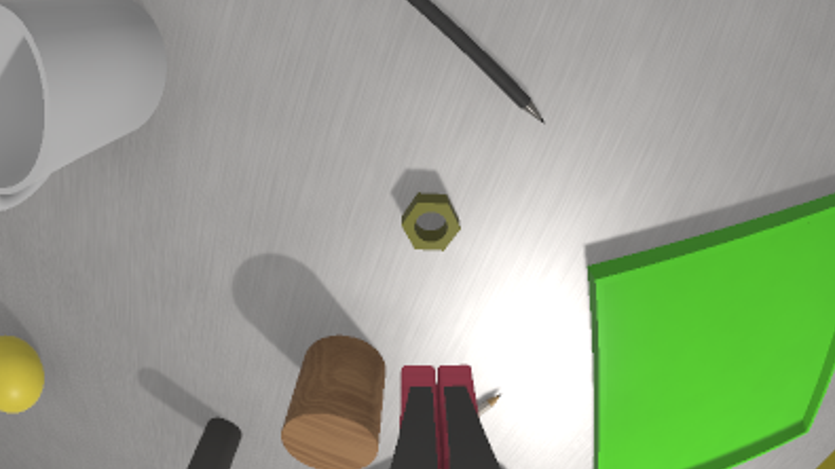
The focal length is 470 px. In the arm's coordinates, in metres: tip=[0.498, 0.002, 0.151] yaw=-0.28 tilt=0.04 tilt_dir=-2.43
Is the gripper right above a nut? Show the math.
Nut: at (430, 235)
Where the gripper would land: (429, 217)
Offset right in the picture ≈ 0.000 m
Offset up in the picture ≈ -0.007 m
Picture right, in the arm's axes = (cos(yaw), sin(yaw)) = (cos(-0.28), sin(-0.28)) = (0.961, -0.276)
Picture up, in the arm's axes = (-sin(yaw), cos(yaw)) = (0.276, 0.961)
Move = offset right · picture right + offset up · picture up = 0.000 · (0.961, -0.276) + (-0.007) · (0.276, 0.961) = (-0.002, -0.007) m
New position = tip + move = (0.498, 0.002) + (-0.002, -0.007) = (0.496, -0.005) m
Length of the move = √((-0.002)² + (-0.007)²) = 0.007 m
Lined up (within 0.02 m)? 0.007 < 0.02, so yes
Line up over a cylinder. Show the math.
Cylinder: at (337, 406)
Where the gripper would land: (429, 217)
Offset right in the picture ≈ -0.046 m
Offset up in the picture ≈ -0.079 m
Picture right, in the arm's axes = (cos(yaw), sin(yaw)) = (cos(-0.28), sin(-0.28)) = (0.961, -0.276)
Picture up, in the arm's axes = (-sin(yaw), cos(yaw)) = (0.276, 0.961)
Move = offset right · picture right + offset up · picture up = -0.046 · (0.961, -0.276) + (-0.079) · (0.276, 0.961) = (-0.066, -0.063) m
New position = tip + move = (0.498, 0.002) + (-0.066, -0.063) = (0.432, -0.061) m
Length of the move = √((-0.066)² + (-0.063)²) = 0.091 m
Lined up before the move (within 0.02 m)? 0.091 ≥ 0.02, so no
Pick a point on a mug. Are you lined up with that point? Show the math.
Mug: at (81, 77)
Where the gripper would land: (429, 217)
Offset right in the picture ≈ -0.135 m
Offset up in the picture ≈ 0.091 m
Picture right, in the arm's axes = (cos(yaw), sin(yaw)) = (cos(-0.28), sin(-0.28)) = (0.961, -0.276)
Picture up, in the arm's axes = (-sin(yaw), cos(yaw)) = (0.276, 0.961)
Move = offset right · picture right + offset up · picture up = -0.135 · (0.961, -0.276) + 0.091 · (0.276, 0.961) = (-0.105, 0.125) m
New position = tip + move = (0.498, 0.002) + (-0.105, 0.125) = (0.393, 0.127) m
Length of the move = √((-0.105)² + 0.125²) = 0.163 m
Lined up (within 0.02 m)? 0.163 ≥ 0.02, so no
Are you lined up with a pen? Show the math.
Pen: at (455, 34)
Where the gripper would land: (429, 217)
Offset right in the picture ≈ 0.011 m
Offset up in the picture ≈ 0.093 m
Picture right, in the arm's axes = (cos(yaw), sin(yaw)) = (cos(-0.28), sin(-0.28)) = (0.961, -0.276)
Picture up, in the arm's axes = (-sin(yaw), cos(yaw)) = (0.276, 0.961)
Move = offset right · picture right + offset up · picture up = 0.011 · (0.961, -0.276) + 0.093 · (0.276, 0.961) = (0.036, 0.086) m
New position = tip + move = (0.498, 0.002) + (0.036, 0.086) = (0.534, 0.088) m
Length of the move = √(0.036² + 0.086²) = 0.093 m
Lined up (within 0.02 m)? 0.093 ≥ 0.02, so no
